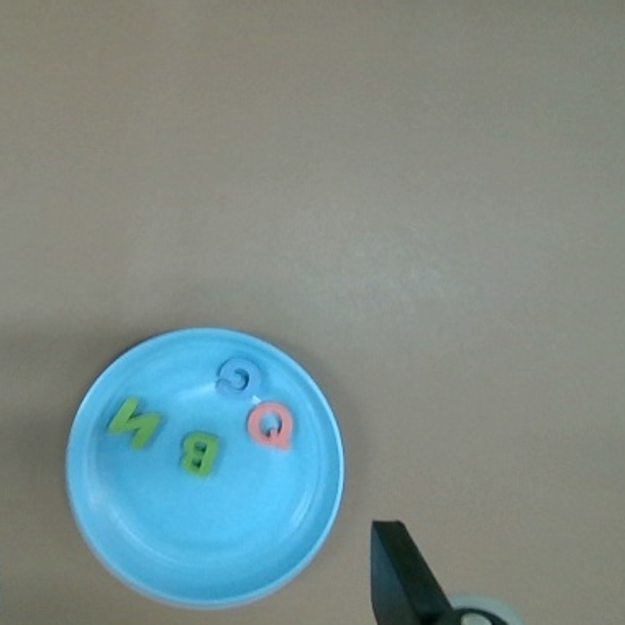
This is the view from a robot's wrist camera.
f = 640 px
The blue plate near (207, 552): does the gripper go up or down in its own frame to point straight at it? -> Down.
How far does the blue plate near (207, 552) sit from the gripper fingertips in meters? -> Approx. 0.330m.
